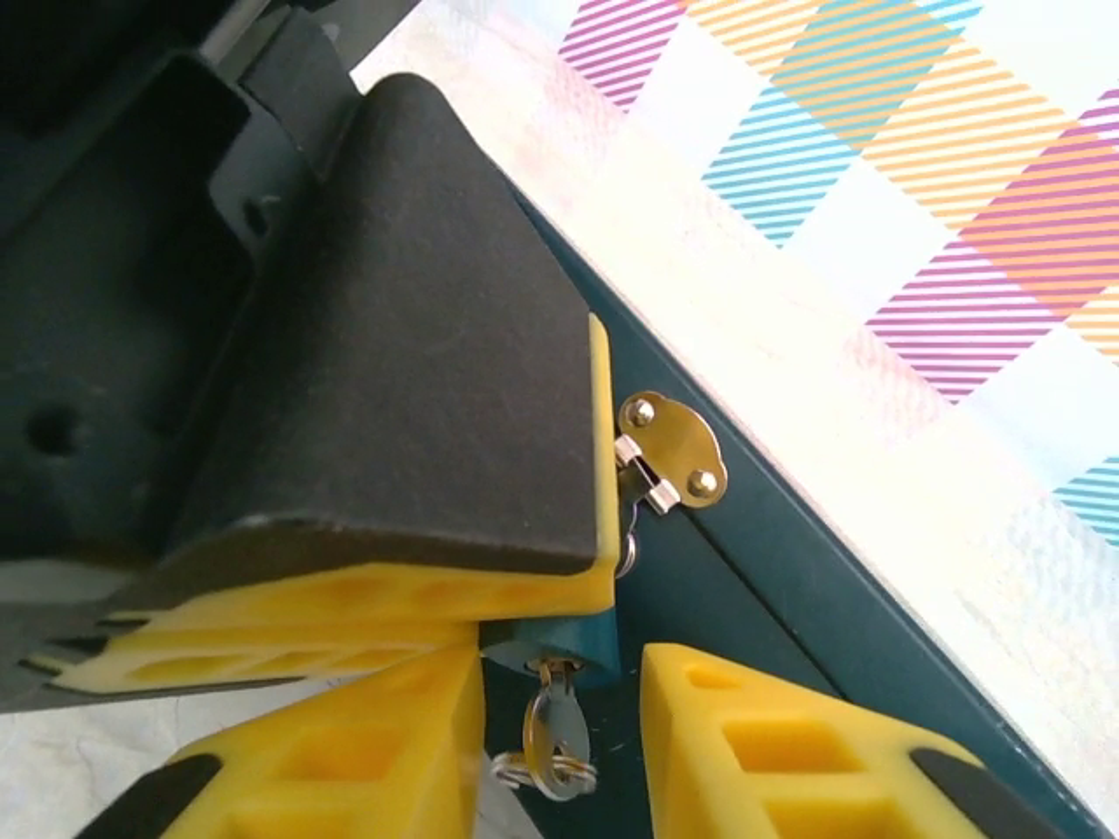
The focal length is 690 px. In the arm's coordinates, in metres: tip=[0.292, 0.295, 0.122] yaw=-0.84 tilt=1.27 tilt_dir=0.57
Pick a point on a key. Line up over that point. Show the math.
Key: pixel (556, 721)
Where the gripper would land: (554, 688)
Offset right in the image ≈ 0.000 m
Offset up in the image ≈ -0.004 m
Image right, in the arm's axes = (cos(yaw), sin(yaw)) = (cos(-0.84), sin(-0.84)) = (0.667, -0.745)
Image up, in the arm's axes = (-sin(yaw), cos(yaw)) = (0.745, 0.667)
Move = offset right × image right + offset up × image up = 0.000 × (0.667, -0.745) + (-0.004) × (0.745, 0.667) = (-0.003, -0.003) m
New position = tip + move = (0.292, 0.295) + (-0.003, -0.003) = (0.289, 0.292) m
Distance to move = √((-0.003)² + (-0.003)²) = 0.004 m
Lined up before moving (within 0.02 m)? 0.004 < 0.02, so yes
